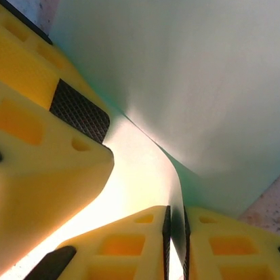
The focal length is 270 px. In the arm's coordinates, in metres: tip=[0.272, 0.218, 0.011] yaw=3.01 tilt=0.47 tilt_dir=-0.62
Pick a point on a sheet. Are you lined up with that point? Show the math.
Sheet: at (238, 56)
Where the gripper would land: (175, 218)
Error right in the image ≈ 0.019 m
Error up in the image ≈ 0.056 m
Image right, in the arm's axes = (cos(yaw), sin(yaw)) = (cos(3.01), sin(3.01)) = (-0.991, 0.131)
Image up, in the arm's axes = (-sin(yaw), cos(yaw)) = (-0.131, -0.991)
Move = error right * image right + error up * image up = 0.019 * (-0.991, 0.131) + 0.056 * (-0.131, -0.991) = (-0.026, -0.053) m
Goal = tip + move = (0.272, 0.218) + (-0.026, -0.053) = (0.246, 0.165) m
Length of the move = sqrt((-0.026)^2 + (-0.053)^2) = 0.059 m
Lined up (within 0.02 m)? 0.059 >= 0.02, so no
